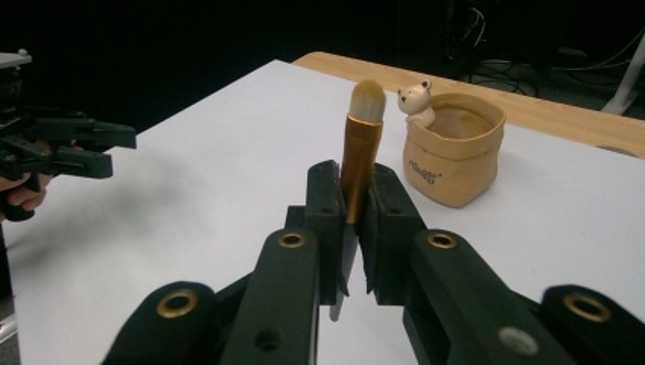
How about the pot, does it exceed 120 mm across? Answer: No
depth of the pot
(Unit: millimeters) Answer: 255 mm
